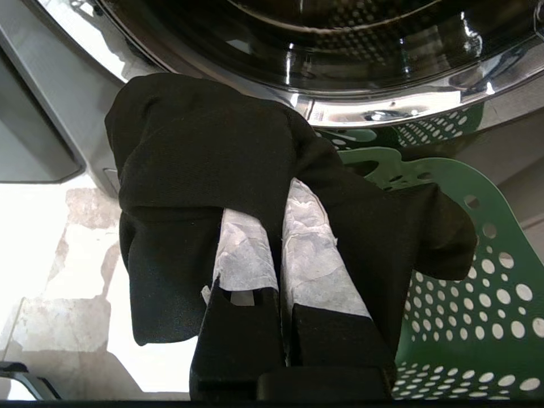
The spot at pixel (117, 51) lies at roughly 33.2 cm from the camera.
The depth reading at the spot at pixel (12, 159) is 59.8 cm.
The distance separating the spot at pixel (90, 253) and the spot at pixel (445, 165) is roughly 59.0 cm.
